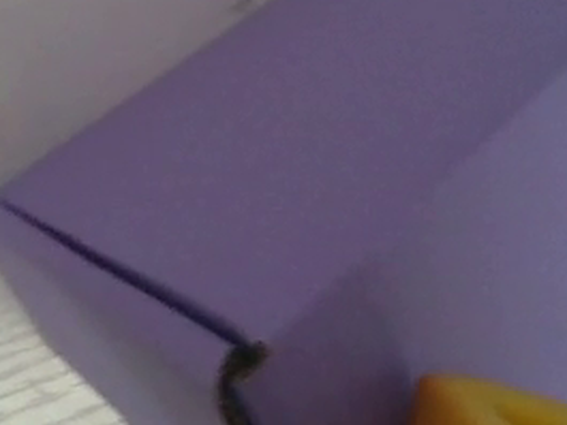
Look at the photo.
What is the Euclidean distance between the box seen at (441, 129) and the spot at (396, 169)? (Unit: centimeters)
That's roughly 0.9 centimeters.

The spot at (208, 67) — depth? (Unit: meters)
Around 0.172 meters.

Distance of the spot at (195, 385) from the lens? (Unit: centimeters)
Close to 8.7 centimeters.

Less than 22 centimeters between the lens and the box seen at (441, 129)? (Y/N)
Y

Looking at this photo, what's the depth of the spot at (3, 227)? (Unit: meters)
I'd say 0.144 meters.

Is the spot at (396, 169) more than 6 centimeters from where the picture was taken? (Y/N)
Y

